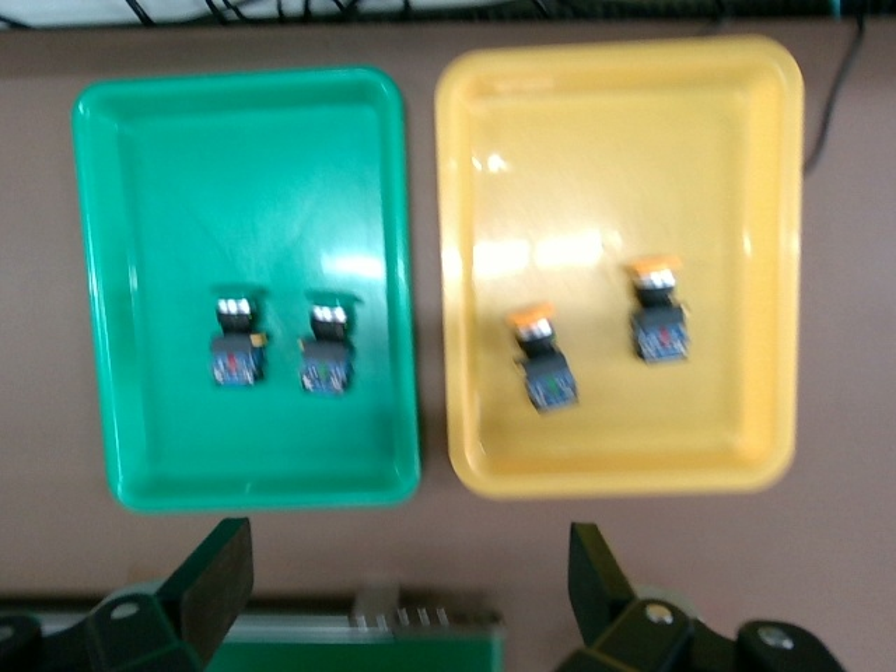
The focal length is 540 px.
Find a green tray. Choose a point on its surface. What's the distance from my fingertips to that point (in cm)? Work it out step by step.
Where the fingertips would meet: pixel (415, 535), depth ≈ 16.4 cm
Green tray: pixel (259, 182), depth ≈ 43.2 cm
Ahead = object depth - fingertip depth = 43.2 - 16.4 = 26.8 cm
Right of the fingertips ≈ -14.3 cm
Down from the fingertips ≈ -18.4 cm
Total distance = √(ahead² + right² + down²) = √(26.8² + (-14.3)² + (-18.4)²) = 35.5 cm
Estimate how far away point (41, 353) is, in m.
0.449
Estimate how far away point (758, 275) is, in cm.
42.1
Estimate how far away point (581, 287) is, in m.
0.433
